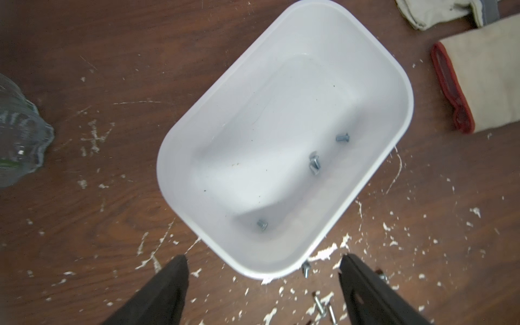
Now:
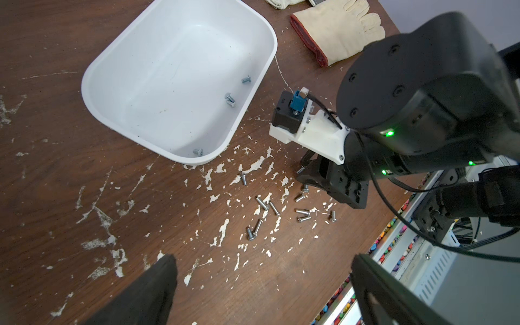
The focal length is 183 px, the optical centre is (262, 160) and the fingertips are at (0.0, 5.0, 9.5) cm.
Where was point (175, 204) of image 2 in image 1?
[226, 275]
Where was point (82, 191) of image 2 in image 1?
[145, 237]
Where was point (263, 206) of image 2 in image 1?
[318, 306]
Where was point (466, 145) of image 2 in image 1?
out of view
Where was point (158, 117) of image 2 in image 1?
[229, 170]
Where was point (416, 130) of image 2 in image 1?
out of view
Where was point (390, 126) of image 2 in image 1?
out of view
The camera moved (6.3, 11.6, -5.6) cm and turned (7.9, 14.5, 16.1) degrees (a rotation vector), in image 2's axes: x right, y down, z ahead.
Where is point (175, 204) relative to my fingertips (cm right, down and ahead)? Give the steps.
In image 1: (226, 275)
Lens distortion: small
Corrected for the turn = (226, 275) rotated by (-7.9, -14.5, -16.1) degrees = (213, 337)
Parallax in y = 337 - 204 = 133 px
Pixels from centre = 337 - 160 = 177 px
Depth = (focal length * move down - pixels from centre * move ahead) / parallax = (183 * 11.6 - 177 * (-5.6)) / 133 = (2122.8 - (-991.2)) / 133 = 3114 / 133 = 23.4 cm
Right of the camera ~ -11.1 cm
Down from the camera ~ 5.3 cm
Offset = (right, down, depth) - fingertips = (-11.1, 5.3, 23.4) - (0.0, 5.0, 9.5) = (-11.1, 0.3, 13.9) cm
Would closing now pinch that exact spot? no
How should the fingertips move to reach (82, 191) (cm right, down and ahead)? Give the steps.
In image 1: (145, 237)
Lens distortion: small
Corrected for the turn = (145, 237) rotated by (-7.9, -14.5, -16.1) degrees = (91, 340)
Parallax in y = 340 - 191 = 149 px
Pixels from centre = 340 - 160 = 180 px
Depth = (focal length * move down - pixels from centre * move ahead) / parallax = (183 * 11.6 - 180 * (-5.6)) / 149 = (2122.8 - (-1008)) / 149 = 3130.8 / 149 = 21.0 cm
Right of the camera ~ -20.8 cm
Down from the camera ~ 3.4 cm
Offset = (right, down, depth) - fingertips = (-20.8, 3.4, 21.0) - (0.0, 5.0, 9.5) = (-20.8, -1.6, 11.5) cm
Would closing now pinch that exact spot? no
